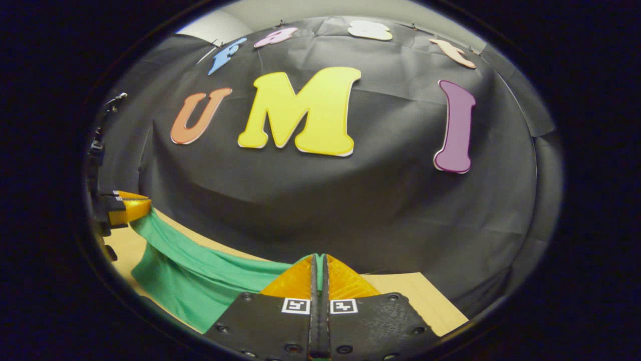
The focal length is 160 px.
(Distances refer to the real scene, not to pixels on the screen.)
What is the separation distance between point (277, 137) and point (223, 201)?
28.8cm

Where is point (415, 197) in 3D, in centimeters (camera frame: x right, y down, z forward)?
(24.0, 3.7, 36.0)

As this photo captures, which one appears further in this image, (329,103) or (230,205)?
(230,205)

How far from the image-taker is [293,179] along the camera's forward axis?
40.2cm

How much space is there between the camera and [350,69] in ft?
1.15

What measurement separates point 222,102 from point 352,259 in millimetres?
775

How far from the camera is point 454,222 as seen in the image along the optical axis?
33.2 cm

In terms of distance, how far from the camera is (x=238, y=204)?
0.44 meters

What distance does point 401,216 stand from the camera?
0.38 m

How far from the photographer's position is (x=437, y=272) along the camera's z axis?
344 mm

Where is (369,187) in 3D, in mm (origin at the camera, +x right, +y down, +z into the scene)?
(114, 8, 377)

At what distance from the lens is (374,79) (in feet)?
1.11

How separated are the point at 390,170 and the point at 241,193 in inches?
16.39

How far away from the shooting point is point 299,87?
38.7cm

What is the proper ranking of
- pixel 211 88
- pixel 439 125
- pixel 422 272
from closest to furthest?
pixel 439 125, pixel 422 272, pixel 211 88

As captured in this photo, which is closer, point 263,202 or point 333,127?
point 333,127

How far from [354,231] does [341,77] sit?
0.49m

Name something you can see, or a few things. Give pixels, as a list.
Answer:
- shirt [190, 286]
